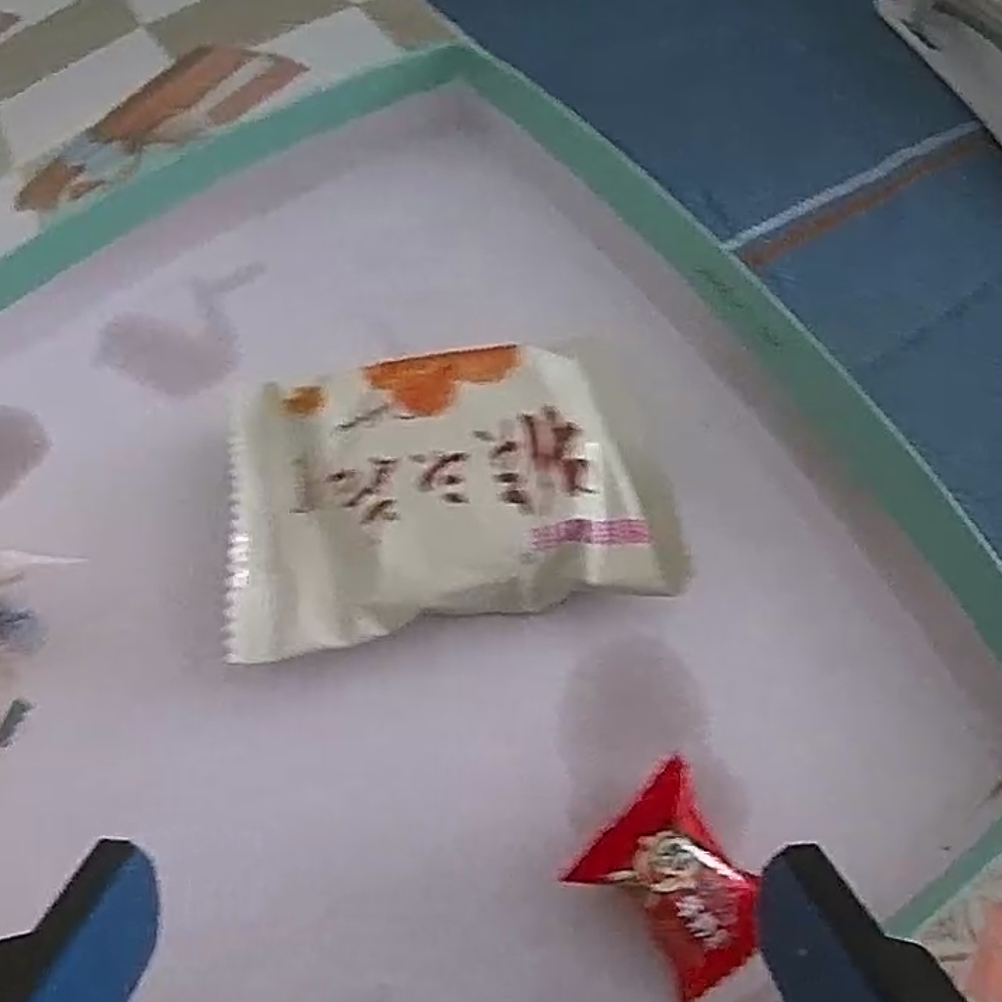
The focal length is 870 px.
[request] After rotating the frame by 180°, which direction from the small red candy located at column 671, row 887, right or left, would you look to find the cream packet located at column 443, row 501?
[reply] Right
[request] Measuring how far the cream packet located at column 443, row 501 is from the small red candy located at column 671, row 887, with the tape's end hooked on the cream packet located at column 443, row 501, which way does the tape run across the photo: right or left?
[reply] Right
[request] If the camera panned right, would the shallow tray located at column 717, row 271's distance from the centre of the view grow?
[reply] No
